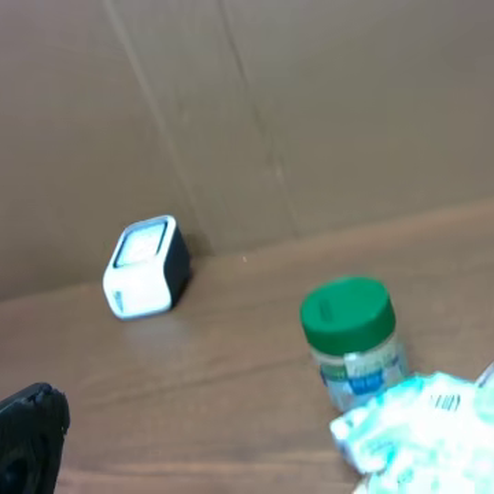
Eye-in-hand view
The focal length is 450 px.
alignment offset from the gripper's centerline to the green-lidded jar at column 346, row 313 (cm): right 3.3, down 9.5
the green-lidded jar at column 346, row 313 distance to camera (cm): 29.9
